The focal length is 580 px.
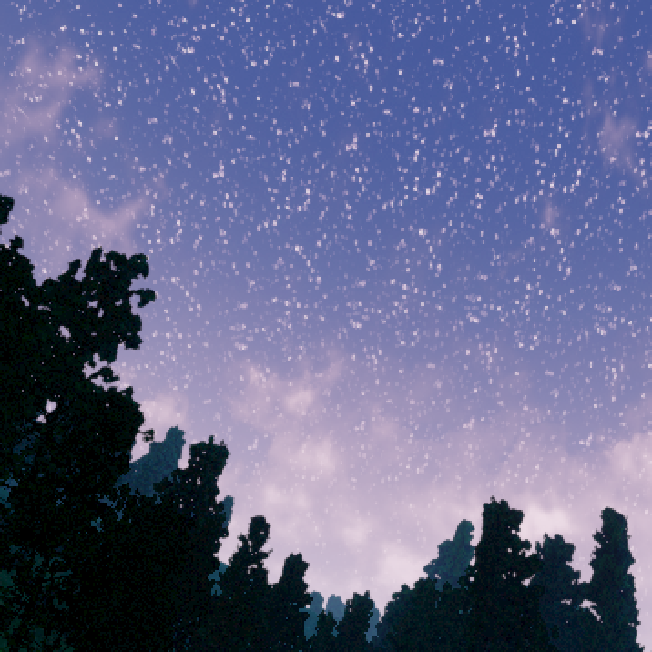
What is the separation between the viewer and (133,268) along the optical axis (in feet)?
269

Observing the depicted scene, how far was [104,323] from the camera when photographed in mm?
77363

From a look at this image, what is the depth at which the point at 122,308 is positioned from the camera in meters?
82.0

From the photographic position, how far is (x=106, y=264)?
83226 millimetres

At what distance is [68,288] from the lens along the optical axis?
79180mm

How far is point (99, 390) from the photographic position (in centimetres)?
7877

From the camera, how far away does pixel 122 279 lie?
8278 cm

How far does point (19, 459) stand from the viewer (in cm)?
6432
